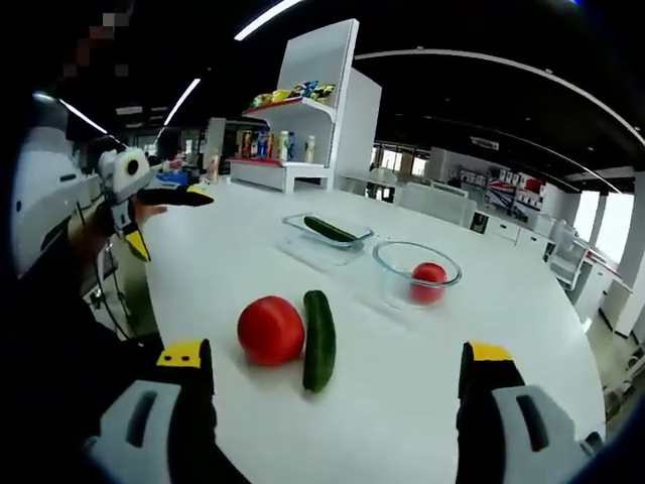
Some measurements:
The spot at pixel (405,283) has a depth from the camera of 40cm.
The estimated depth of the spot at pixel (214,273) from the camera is 35cm.
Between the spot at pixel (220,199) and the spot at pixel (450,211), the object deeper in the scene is the spot at pixel (450,211).
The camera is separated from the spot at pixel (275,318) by 19cm.
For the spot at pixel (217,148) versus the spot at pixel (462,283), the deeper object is the spot at pixel (217,148).
